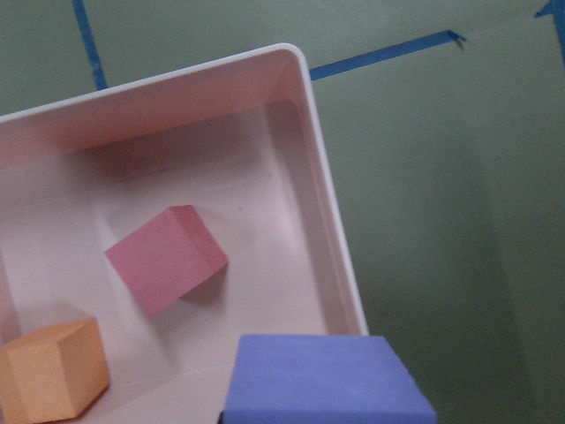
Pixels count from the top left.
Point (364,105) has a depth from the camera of 35 centimetres.
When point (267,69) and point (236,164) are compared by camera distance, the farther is point (236,164).
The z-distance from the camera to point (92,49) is 37 centimetres.
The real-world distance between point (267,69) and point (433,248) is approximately 21 centimetres.
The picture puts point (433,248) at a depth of 36 centimetres.
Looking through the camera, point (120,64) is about 37 centimetres away.
